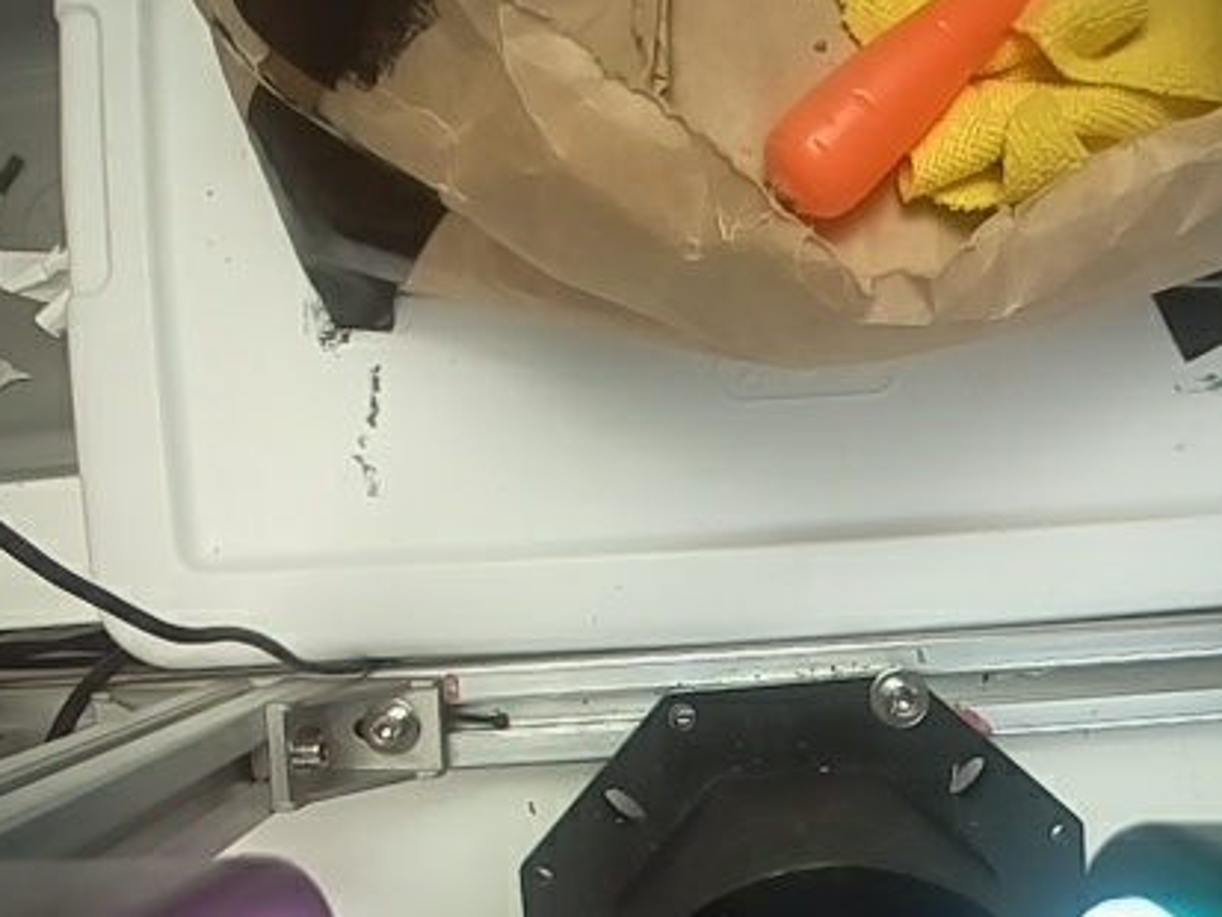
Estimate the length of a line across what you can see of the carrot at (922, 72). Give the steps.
True size ~ 2.5 cm
Edges: (882, 32), (951, 101)
Size in the image = sqrt((951 - 882)**2 + (101 - 32)**2) = 98 px
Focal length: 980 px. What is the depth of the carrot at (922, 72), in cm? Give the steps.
Depth = focal length * true size / size in the image = 980 * 2.5 / 98 = 25.0 cm
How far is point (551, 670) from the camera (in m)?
0.278
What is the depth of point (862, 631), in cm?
27.1
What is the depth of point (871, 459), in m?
0.271
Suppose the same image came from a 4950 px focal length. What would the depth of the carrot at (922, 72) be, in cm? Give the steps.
Depth = focal length * true size / size in the image = 4950 * 2.5 / 98 = 126.3 cm
